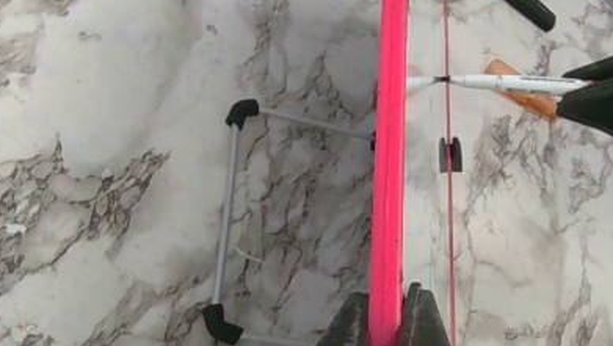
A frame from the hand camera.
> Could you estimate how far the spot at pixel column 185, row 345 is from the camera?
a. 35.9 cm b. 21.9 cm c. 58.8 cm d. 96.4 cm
a
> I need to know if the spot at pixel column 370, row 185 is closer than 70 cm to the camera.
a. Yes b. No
a
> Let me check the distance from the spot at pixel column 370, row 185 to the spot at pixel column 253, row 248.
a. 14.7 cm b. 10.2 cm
b
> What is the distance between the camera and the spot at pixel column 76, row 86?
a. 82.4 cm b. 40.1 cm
b
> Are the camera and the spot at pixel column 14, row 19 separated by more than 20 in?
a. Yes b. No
b
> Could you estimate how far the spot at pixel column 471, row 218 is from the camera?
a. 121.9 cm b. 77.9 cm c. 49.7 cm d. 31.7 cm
c
